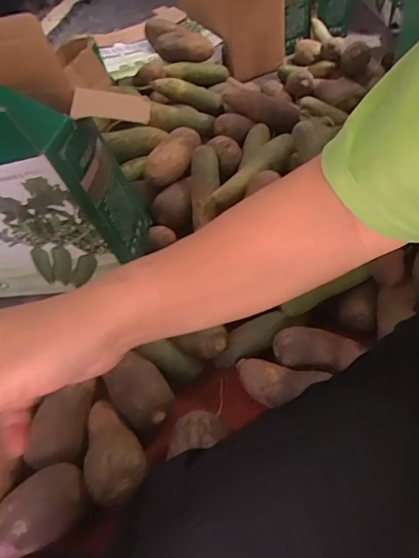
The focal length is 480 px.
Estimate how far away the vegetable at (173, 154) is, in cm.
90.3
